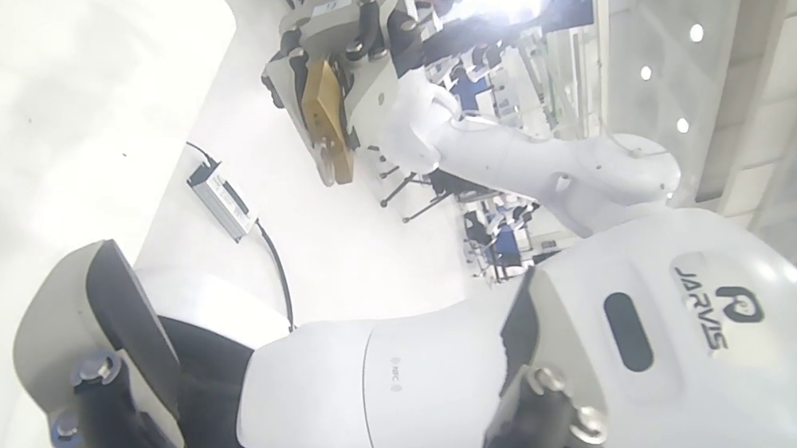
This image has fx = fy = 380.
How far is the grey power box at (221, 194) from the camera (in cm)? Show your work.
True size: about 27.5 cm
Edge pixels: (198, 167), (250, 229)
Apparent size = sqrt((250 - 198)^2 + (229 - 167)^2) = 81 px
Distance from the camera = focal length * true size / apparent size = 380 * 27.5 / 81 = 129.0 cm
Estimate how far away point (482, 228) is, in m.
5.01
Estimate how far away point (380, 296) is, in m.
2.50
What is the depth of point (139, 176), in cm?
39.8
